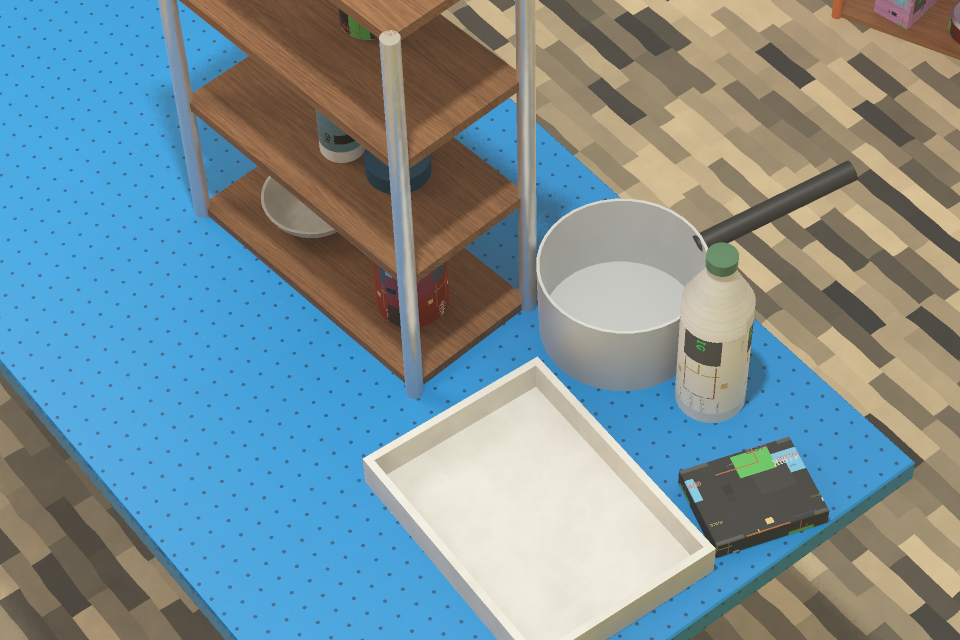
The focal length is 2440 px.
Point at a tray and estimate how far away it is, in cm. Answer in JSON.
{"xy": [538, 513], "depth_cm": 229.9}
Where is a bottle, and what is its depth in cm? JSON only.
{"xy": [715, 339], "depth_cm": 226.0}
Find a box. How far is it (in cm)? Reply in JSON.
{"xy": [753, 497], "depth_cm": 228.3}
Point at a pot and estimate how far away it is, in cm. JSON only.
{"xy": [636, 281], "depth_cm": 246.9}
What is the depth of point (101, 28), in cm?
271.6
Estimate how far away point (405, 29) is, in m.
2.020
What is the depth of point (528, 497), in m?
2.310
